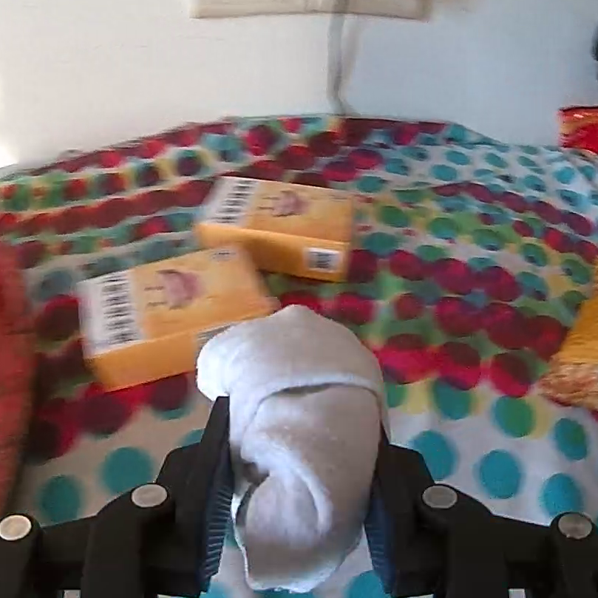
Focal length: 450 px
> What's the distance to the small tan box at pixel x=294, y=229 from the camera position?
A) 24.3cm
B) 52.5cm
A) 24.3cm
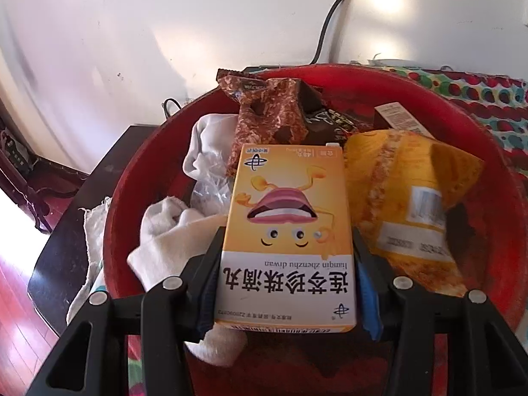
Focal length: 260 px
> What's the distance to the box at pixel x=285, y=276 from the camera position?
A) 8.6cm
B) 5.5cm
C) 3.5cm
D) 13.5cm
A) 8.6cm
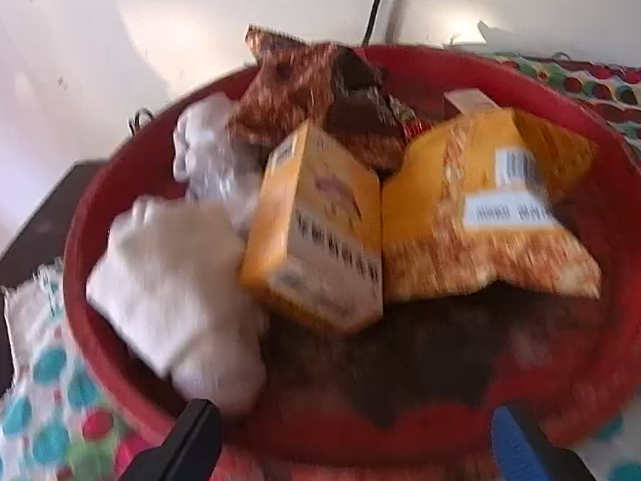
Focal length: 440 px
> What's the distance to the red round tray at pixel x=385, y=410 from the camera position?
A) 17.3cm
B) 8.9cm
A) 17.3cm
